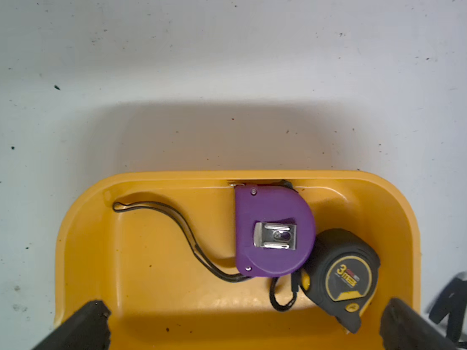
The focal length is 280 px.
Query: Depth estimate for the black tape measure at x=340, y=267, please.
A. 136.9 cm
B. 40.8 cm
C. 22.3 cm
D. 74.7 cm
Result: C.
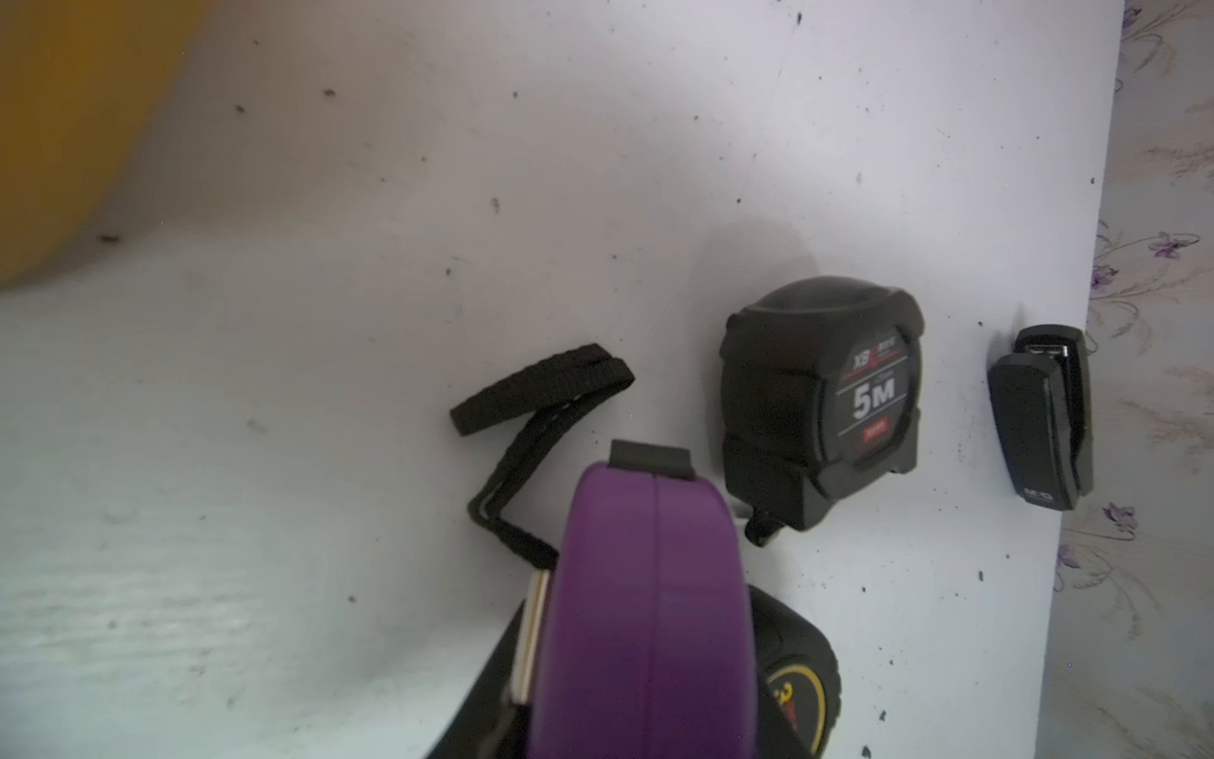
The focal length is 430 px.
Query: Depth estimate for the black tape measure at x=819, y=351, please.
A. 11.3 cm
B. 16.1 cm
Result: A.
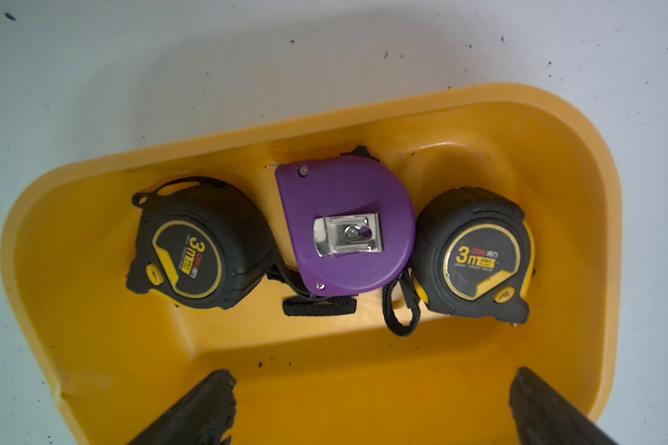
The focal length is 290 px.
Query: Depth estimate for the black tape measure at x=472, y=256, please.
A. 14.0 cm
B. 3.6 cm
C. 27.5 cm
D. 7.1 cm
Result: A.
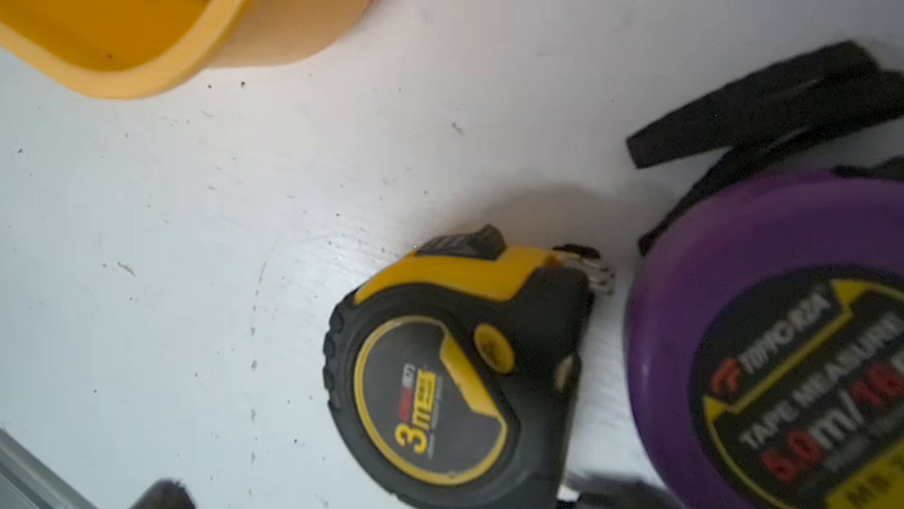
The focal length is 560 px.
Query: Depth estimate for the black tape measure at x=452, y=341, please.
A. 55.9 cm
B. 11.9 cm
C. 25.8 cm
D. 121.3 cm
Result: B.
